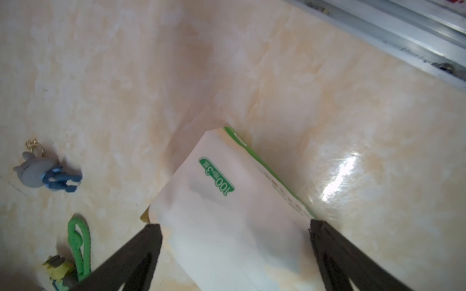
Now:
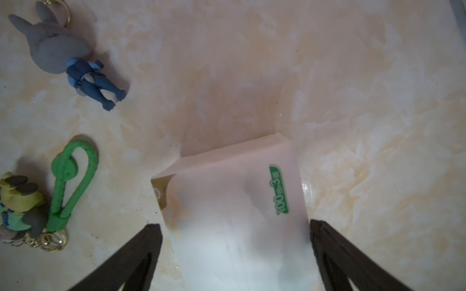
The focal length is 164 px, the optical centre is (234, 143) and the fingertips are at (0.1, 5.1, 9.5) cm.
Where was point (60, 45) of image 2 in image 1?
[33, 169]
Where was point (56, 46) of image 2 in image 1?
[30, 171]
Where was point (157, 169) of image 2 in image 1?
[118, 215]
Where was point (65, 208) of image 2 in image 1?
[84, 267]
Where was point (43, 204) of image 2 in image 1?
[73, 270]
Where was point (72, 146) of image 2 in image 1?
[72, 223]
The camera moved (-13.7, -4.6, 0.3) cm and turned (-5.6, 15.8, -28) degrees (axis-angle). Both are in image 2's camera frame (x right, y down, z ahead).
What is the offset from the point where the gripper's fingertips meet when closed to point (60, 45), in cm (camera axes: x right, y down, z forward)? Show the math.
Same point in image 1: (33, 169)
Lens distortion: small
Corrected for the turn = (33, 169) rotated by (5.6, -15.8, 28) degrees = (-127, -9)
Disparity in x = -127 - 60 = -187 px
Pixels from centre = -127 - 234 = -361 px
Depth = (focal length * move right - pixels from centre * move ahead) / disparity = (164 * (-13.7) - (-361) * 0.3) / (-187) = (-2246.8 - (-108.3)) / (-187) = -2138.5 / (-187) = 11.4 cm
Right of the camera ~ -12.2 cm
Down from the camera ~ -6.4 cm
Offset = (right, down, depth) - fingertips = (-12.2, -6.4, 11.4) - (0.1, 5.1, 9.5) = (-12.3, -11.5, 1.9) cm
Between the fingers? no
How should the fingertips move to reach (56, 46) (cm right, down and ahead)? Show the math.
Same point in image 1: (30, 171)
Lens distortion: small
Corrected for the turn = (30, 171) rotated by (5.6, -15.8, 28) degrees = (-135, -10)
Disparity in x = -135 - 56 = -191 px
Pixels from centre = -135 - 234 = -369 px
Depth = (focal length * move right - pixels from centre * move ahead) / disparity = (164 * (-13.7) - (-369) * 0.3) / (-191) = (-2246.8 - (-110.7)) / (-191) = -2136.1 / (-191) = 11.2 cm
Right of the camera ~ -12.3 cm
Down from the camera ~ -6.2 cm
Offset = (right, down, depth) - fingertips = (-12.3, -6.2, 11.2) - (0.1, 5.1, 9.5) = (-12.4, -11.3, 1.7) cm
Between the fingers? no
